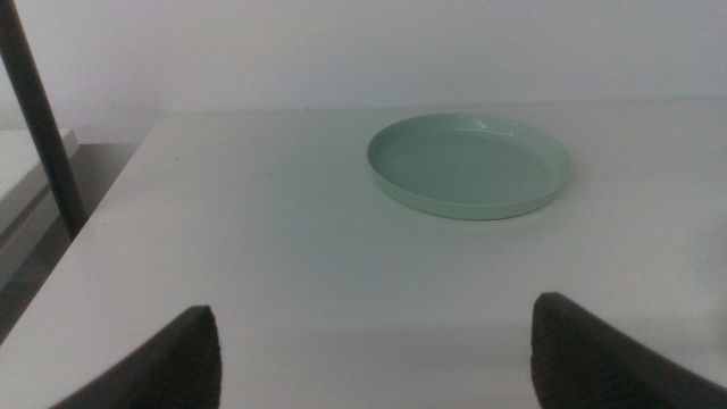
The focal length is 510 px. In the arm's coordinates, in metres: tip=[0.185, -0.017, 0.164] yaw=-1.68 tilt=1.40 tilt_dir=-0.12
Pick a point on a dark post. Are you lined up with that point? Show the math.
Dark post: at (18, 61)
Spot straight below the gripper: below the image
Error right in the image ≈ -0.241 m
Error up in the image ≈ 0.273 m
Image right, in the arm's axes = (cos(yaw), sin(yaw)) = (cos(-1.68), sin(-1.68)) = (-0.109, -0.994)
Image up, in the arm's axes = (-sin(yaw), cos(yaw)) = (0.994, -0.109)
Move = error right × image right + error up × image up = -0.241 × (-0.109, -0.994) + 0.273 × (0.994, -0.109) = (0.298, 0.210) m
New position = tip + move = (0.185, -0.017) + (0.298, 0.210) = (0.483, 0.193) m
Length of the move = √(0.298² + 0.210²) = 0.365 m
Lined up (within 0.02 m)? 0.365 ≥ 0.02, so no
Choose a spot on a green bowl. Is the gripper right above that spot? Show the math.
Green bowl: at (468, 166)
Spot straight below the gripper: below the image
Error right in the image ≈ 0.104 m
Error up in the image ≈ 0.362 m
Image right, in the arm's axes = (cos(yaw), sin(yaw)) = (cos(-1.68), sin(-1.68)) = (-0.109, -0.994)
Image up, in the arm's axes = (-sin(yaw), cos(yaw)) = (0.994, -0.109)
Move = error right × image right + error up × image up = 0.104 × (-0.109, -0.994) + 0.362 × (0.994, -0.109) = (0.348, -0.143) m
New position = tip + move = (0.185, -0.017) + (0.348, -0.143) = (0.533, -0.160) m
Length of the move = √(0.348² + (-0.143)²) = 0.376 m
Lined up (within 0.02 m)? 0.376 ≥ 0.02, so no
